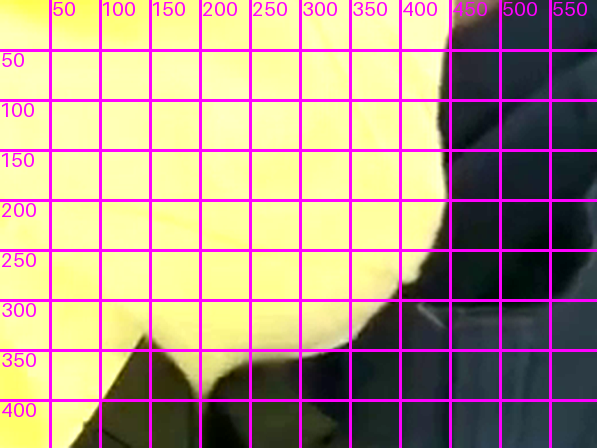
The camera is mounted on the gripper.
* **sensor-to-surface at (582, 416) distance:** 19.7 centimetres.
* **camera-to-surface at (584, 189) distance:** 20.4 centimetres.
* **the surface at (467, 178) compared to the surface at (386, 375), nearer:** The surface at (386, 375).
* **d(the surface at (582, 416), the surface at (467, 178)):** 6.4 centimetres.
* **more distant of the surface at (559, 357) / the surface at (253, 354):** The surface at (559, 357).
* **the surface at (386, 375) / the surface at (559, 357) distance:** 4.2 centimetres.
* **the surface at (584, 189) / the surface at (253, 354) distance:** 12.8 centimetres.
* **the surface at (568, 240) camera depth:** 20.1 centimetres.
